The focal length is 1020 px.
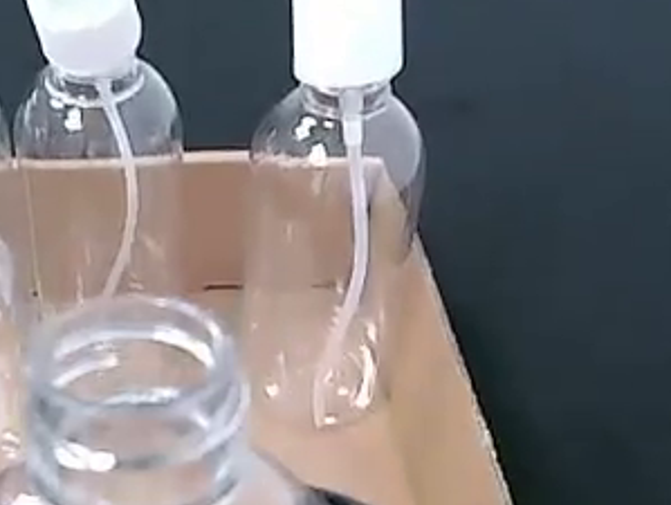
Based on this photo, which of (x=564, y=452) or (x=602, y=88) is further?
(x=602, y=88)

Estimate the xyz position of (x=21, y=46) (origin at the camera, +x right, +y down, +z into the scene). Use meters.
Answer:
(-0.119, -0.079, 0.382)

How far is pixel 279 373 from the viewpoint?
0.919 ft

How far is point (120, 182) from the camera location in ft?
0.806

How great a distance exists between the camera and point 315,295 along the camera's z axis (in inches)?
10.27

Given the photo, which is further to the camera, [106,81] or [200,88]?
[200,88]

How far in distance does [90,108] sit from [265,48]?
0.172m

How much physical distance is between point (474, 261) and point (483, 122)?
67mm

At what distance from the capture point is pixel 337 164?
0.779 ft

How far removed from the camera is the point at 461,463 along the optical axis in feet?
0.765

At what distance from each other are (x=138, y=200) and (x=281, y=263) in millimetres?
39

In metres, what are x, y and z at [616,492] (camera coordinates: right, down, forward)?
(0.072, 0.062, 0.272)

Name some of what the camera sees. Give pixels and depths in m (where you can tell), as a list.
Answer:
- clear bottle [138,481]
- box [472,467]: 0.225 m

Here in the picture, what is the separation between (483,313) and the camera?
31.1cm

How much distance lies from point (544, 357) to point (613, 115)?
11.4cm

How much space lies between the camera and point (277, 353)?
0.278 m

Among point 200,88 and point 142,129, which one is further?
point 200,88

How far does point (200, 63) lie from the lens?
1.278ft
